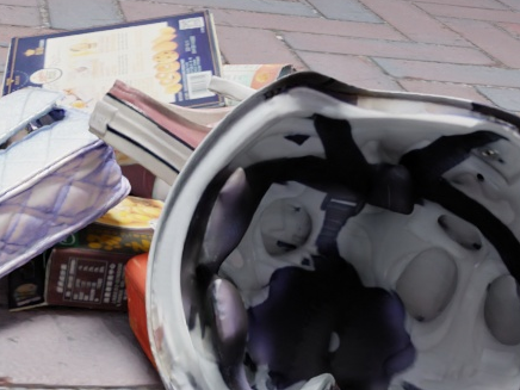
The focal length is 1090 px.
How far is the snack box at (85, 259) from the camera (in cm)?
78.0
